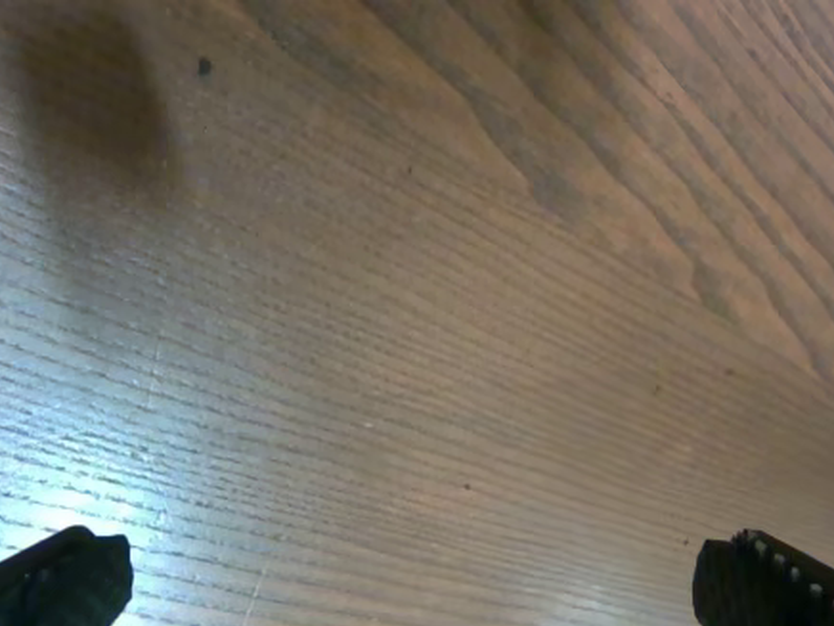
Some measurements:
The fingertips would draw even with the pale brown board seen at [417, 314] after a forward move of 100 millimeters.
